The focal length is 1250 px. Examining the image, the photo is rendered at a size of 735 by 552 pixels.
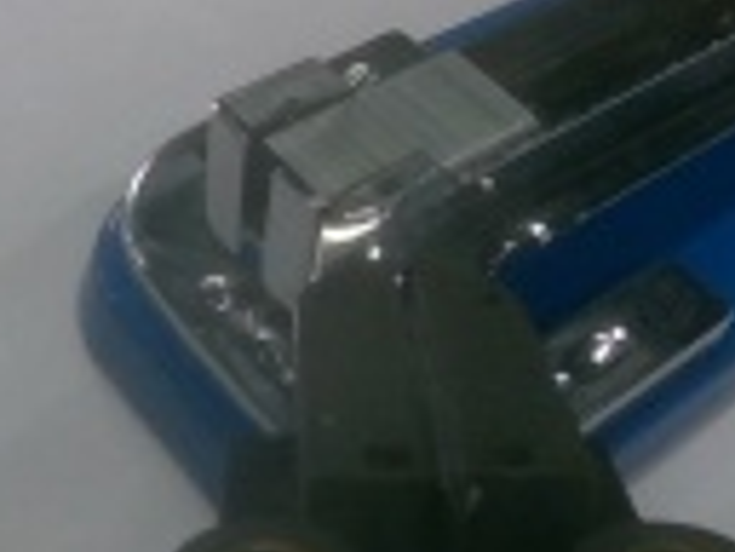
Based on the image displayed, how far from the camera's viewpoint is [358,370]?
0.09 metres

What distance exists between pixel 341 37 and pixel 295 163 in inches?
3.29

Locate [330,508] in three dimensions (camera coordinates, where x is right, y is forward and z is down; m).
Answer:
(-0.002, 0.076, 0.014)

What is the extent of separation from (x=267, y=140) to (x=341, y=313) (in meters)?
0.01

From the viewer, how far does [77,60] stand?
163mm

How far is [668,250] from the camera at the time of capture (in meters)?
0.14

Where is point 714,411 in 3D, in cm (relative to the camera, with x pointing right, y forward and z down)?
(3.8, 14.0, 1.5)

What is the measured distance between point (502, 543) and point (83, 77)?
0.10 meters

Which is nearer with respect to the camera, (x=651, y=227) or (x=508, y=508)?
(x=508, y=508)

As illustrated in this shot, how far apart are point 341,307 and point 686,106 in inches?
2.23

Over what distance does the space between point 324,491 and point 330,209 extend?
2.3 cm

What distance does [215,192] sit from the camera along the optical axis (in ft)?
0.31

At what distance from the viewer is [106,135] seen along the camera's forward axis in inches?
6.09

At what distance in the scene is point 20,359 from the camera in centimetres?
13.2

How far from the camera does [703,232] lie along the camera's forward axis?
139 millimetres

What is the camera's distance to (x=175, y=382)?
124 mm

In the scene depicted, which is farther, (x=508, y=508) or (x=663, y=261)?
(x=663, y=261)

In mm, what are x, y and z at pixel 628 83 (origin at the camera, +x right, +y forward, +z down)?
(25, 125, -19)

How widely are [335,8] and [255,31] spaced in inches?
0.50

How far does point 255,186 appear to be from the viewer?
3.60 inches
